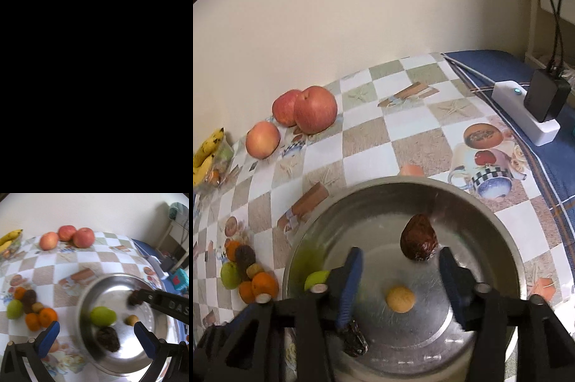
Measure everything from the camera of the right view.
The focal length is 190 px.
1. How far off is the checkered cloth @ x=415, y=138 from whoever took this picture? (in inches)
9.1 in
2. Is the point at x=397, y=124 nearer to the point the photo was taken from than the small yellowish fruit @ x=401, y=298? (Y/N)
N
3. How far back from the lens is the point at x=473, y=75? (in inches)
11.1 in
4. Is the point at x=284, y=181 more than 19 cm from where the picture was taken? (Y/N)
Y
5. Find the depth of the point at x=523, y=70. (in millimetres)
271 mm
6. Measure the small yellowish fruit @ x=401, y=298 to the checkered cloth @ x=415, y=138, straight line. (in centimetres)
18.1 cm
